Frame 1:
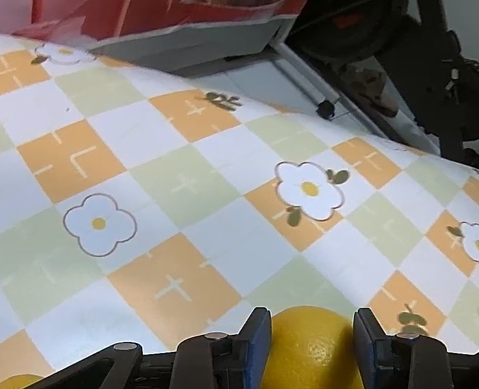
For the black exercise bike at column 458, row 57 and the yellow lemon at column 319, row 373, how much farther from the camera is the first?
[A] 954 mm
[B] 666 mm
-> B
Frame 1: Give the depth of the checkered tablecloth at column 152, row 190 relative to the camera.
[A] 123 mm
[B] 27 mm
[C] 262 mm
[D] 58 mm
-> C
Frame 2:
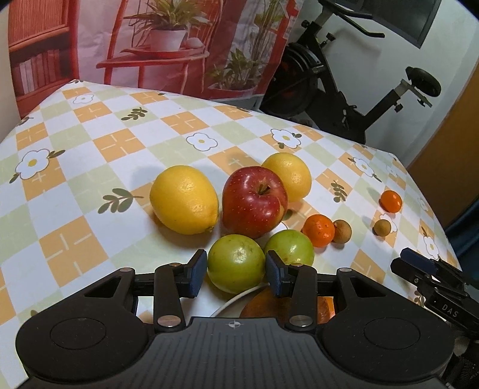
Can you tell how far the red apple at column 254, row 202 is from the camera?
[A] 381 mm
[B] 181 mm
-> B
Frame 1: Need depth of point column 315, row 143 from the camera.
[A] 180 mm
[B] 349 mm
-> B
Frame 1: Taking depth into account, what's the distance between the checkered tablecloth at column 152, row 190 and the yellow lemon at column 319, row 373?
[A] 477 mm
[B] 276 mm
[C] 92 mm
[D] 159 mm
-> D
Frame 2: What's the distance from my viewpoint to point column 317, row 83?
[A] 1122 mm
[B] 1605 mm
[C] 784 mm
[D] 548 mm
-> A
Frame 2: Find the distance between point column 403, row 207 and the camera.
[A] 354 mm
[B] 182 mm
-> A
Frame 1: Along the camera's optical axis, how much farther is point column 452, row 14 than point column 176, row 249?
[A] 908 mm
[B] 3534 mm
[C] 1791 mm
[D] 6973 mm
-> A
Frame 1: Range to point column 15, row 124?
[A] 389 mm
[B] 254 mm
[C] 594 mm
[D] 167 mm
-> B
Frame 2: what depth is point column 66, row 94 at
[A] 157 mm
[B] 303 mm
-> B
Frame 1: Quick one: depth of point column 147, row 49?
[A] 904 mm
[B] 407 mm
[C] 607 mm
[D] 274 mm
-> A
